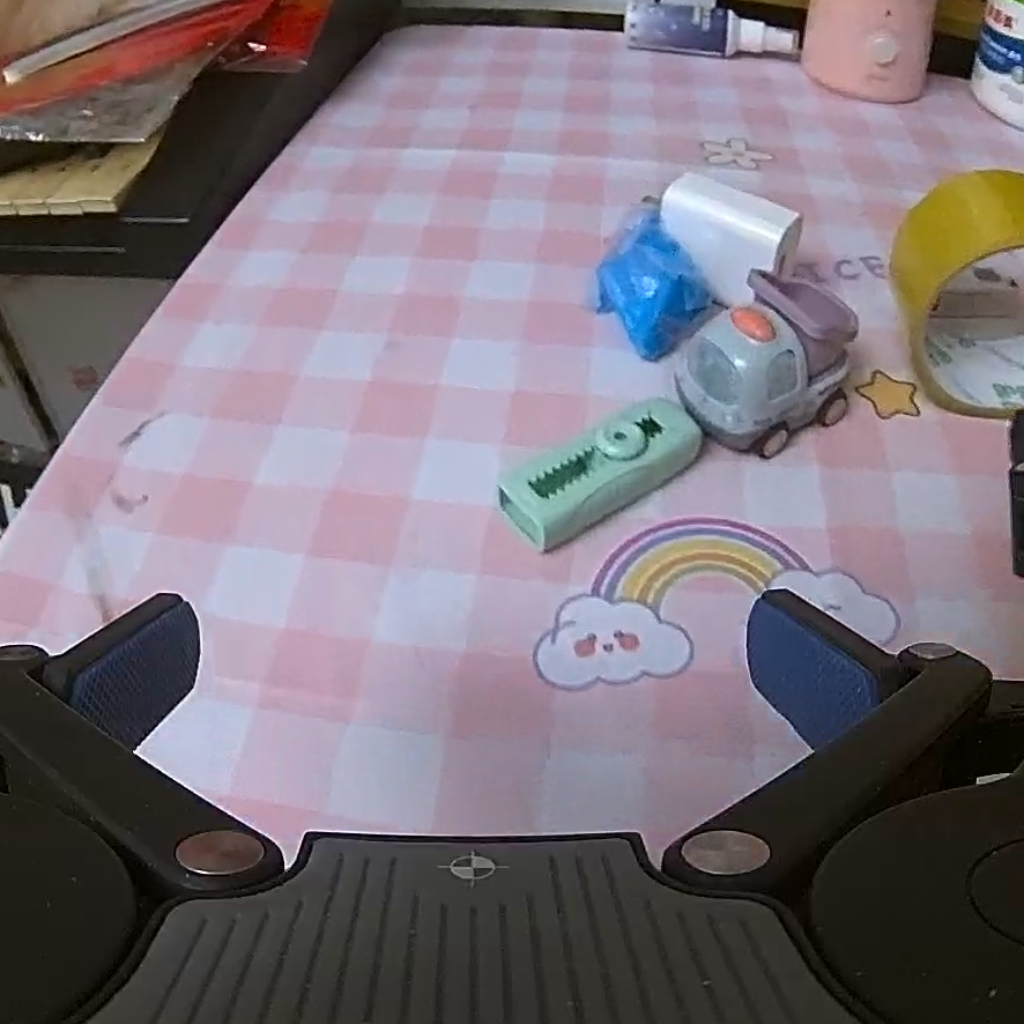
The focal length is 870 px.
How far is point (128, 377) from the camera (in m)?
0.319
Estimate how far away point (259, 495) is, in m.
0.273
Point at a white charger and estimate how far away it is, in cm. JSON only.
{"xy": [728, 224], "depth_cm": 30.9}
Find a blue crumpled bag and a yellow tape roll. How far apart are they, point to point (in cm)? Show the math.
Blue crumpled bag: at (647, 284), depth: about 30.6 cm
Yellow tape roll: at (1010, 290), depth: about 31.9 cm
Difference in the image plane: about 16.6 cm
Depth difference = 31.9 - 30.6 = 1.3 cm
Distance = sqrt(difference in the image plane^2 + depth difference^2) = sqrt(16.6^2 + 1.3^2) = 16.7 cm
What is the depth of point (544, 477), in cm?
25.6
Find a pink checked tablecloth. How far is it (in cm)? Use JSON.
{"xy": [356, 312], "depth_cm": 34.3}
